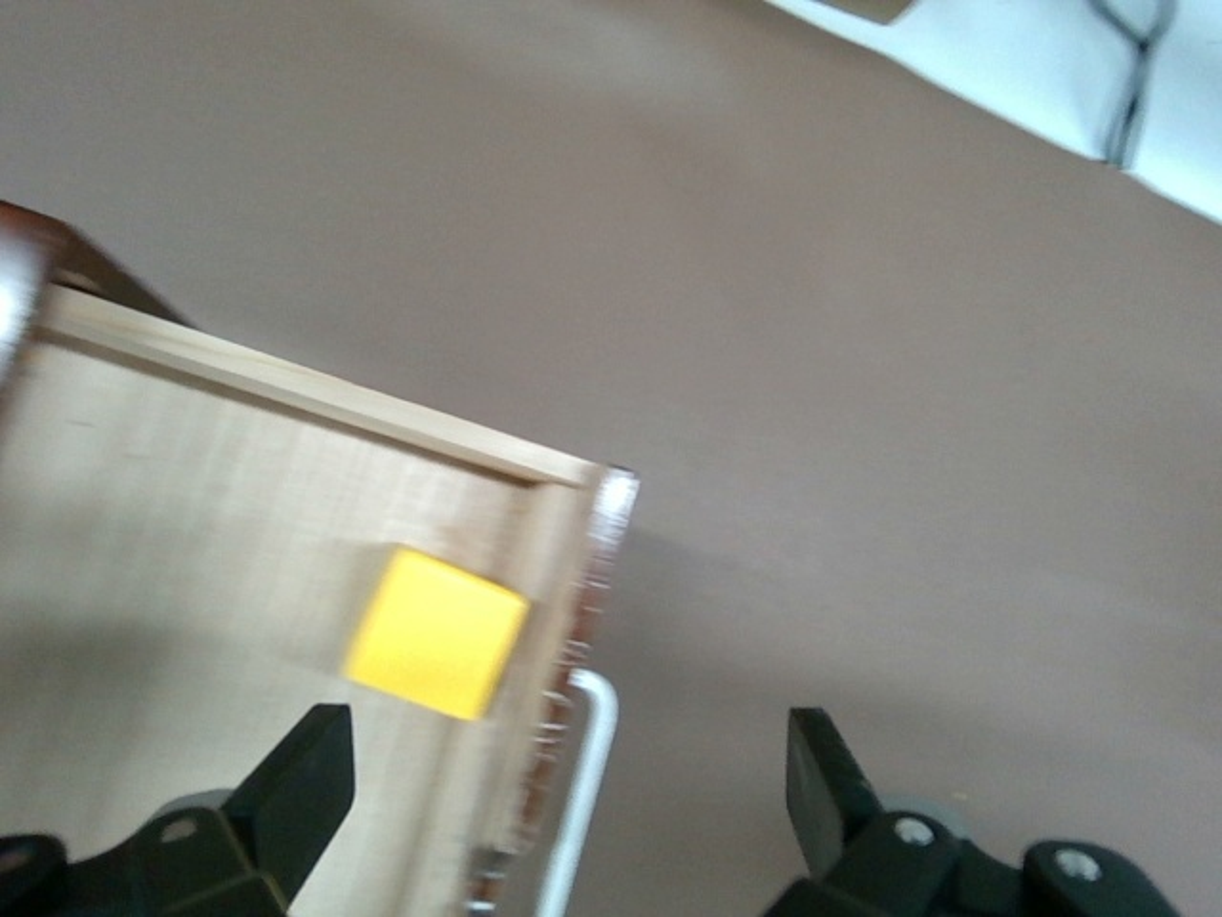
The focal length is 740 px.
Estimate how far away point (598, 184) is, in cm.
46.4
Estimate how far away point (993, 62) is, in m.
0.55
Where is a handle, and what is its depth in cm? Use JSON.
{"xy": [583, 784], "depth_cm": 43.5}
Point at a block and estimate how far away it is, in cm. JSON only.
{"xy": [436, 633], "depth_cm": 26.4}
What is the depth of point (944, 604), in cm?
51.2
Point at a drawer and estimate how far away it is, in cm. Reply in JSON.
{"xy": [174, 537], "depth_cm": 28.3}
